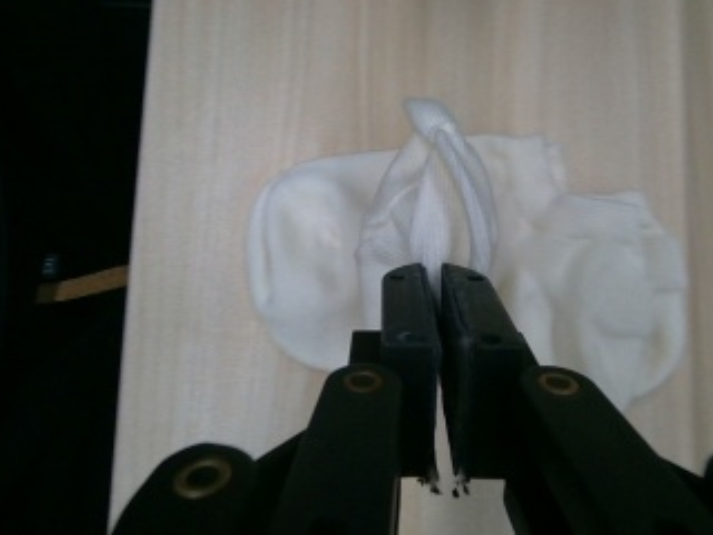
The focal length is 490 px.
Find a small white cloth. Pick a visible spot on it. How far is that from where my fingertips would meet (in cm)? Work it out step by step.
Where the fingertips would meet: at (421, 295), depth: about 11.2 cm
Small white cloth: at (591, 235), depth: about 17.8 cm
Ahead = object depth - fingertip depth = 17.8 - 11.2 = 6.6 cm
Right of the fingertips: about 6.8 cm
Down from the fingertips: about -1.8 cm
Straight-line distance = sqrt(ahead^2 + right^2 + down^2) = sqrt(6.6^2 + 6.8^2 + (-1.8)^2) = 9.6 cm
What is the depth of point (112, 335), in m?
0.27
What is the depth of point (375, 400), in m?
0.07
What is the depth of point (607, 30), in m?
0.19
